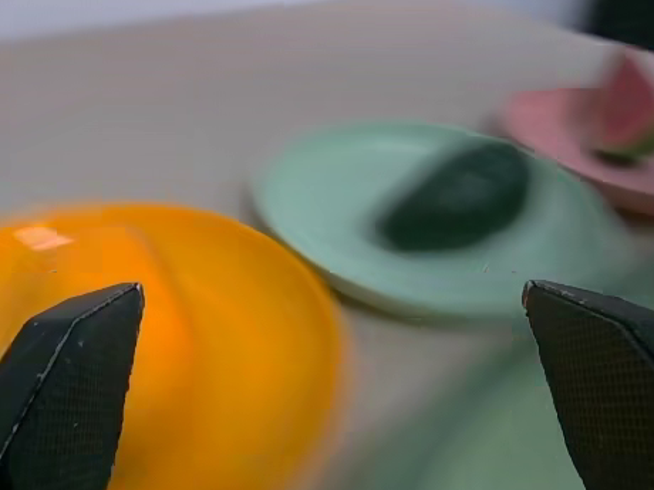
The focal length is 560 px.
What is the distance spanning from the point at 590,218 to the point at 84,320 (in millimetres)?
288

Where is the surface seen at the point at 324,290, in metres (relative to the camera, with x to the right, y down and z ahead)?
(-0.001, 0.019, 0.239)

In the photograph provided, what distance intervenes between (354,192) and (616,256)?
14.6 centimetres

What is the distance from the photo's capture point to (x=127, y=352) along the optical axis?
0.302 ft

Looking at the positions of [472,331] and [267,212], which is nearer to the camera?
[472,331]

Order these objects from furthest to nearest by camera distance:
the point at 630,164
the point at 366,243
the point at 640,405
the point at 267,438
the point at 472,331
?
the point at 630,164, the point at 366,243, the point at 472,331, the point at 267,438, the point at 640,405

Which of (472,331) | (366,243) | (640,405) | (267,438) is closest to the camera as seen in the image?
(640,405)

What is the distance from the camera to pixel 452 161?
11.89 inches

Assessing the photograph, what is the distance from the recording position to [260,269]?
25.9 cm

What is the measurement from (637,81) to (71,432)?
42.8 cm

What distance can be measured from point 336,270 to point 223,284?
54 millimetres

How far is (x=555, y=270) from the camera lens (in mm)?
286

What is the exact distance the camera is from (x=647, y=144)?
379mm

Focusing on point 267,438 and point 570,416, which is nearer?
point 570,416

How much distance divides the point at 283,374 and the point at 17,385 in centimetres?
16.0

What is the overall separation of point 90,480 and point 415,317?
193mm

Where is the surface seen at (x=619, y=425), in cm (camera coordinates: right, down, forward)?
(3.9, 2.4, 7.7)

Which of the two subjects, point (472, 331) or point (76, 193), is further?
point (76, 193)

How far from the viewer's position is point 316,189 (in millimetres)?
335

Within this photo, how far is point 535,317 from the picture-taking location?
10.2cm

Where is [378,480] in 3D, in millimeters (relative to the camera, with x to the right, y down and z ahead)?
(17, 78, 186)

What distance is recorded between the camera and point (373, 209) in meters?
0.33

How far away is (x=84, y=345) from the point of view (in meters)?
0.07
